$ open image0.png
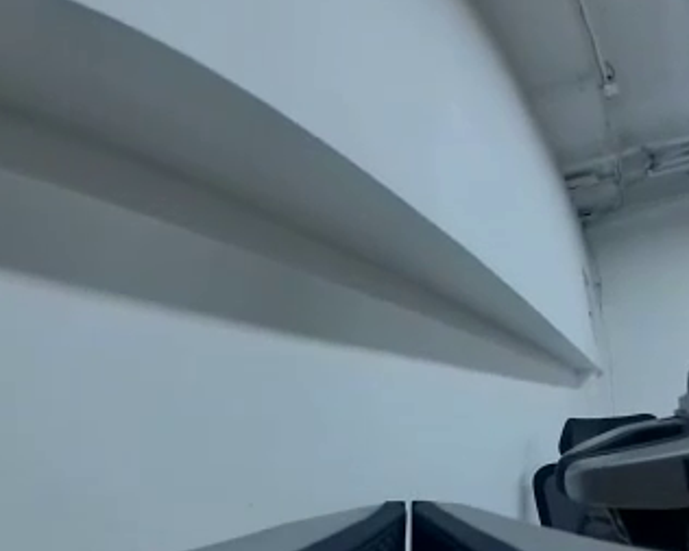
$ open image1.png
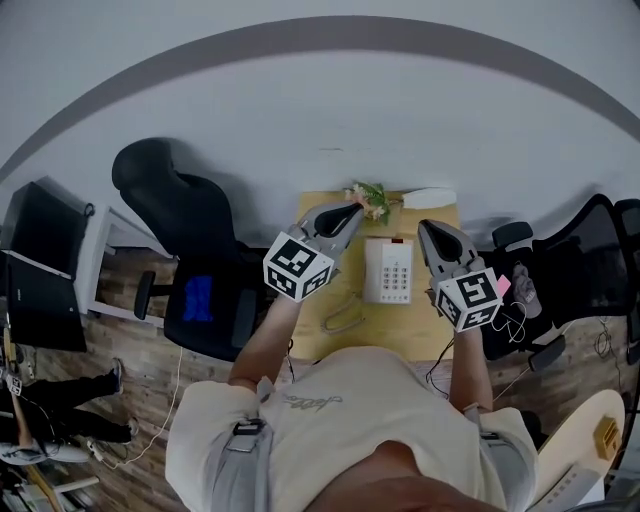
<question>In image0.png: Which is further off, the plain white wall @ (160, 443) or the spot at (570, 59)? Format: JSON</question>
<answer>{"answer": "spot at (570, 59)"}</answer>
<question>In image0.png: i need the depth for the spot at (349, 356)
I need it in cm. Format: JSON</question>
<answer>{"answer_cm": 51.4}</answer>
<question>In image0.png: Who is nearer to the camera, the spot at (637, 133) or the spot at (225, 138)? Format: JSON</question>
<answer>{"answer": "spot at (225, 138)"}</answer>
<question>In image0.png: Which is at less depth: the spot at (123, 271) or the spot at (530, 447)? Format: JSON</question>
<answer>{"answer": "spot at (123, 271)"}</answer>
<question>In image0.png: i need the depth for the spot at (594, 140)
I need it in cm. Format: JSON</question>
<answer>{"answer_cm": 205.3}</answer>
